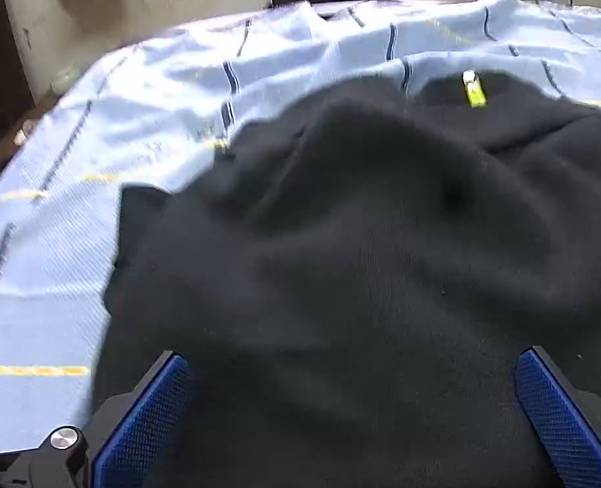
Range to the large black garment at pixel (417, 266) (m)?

0.127 m

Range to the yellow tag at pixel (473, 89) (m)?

0.204 m

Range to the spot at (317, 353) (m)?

0.120 m

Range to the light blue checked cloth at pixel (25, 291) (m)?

0.209 m

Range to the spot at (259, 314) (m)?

0.135 m

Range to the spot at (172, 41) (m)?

0.474 m

